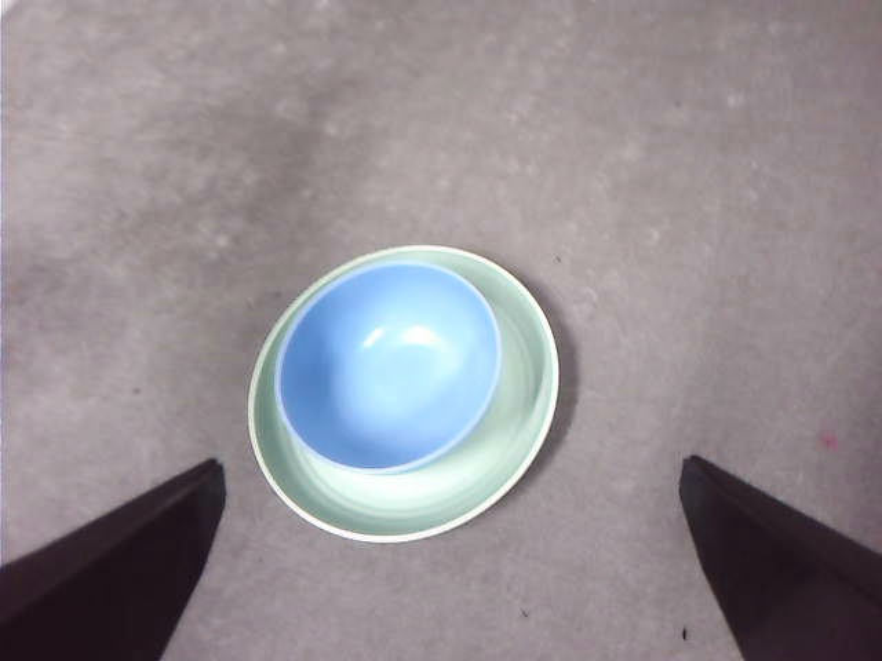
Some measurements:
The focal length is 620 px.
- the green plate, width
No need to be exact.
- about 20 cm
- Tell me how far into the scene the green plate sits, measured from the camera. No need to be exact.
- about 38 cm
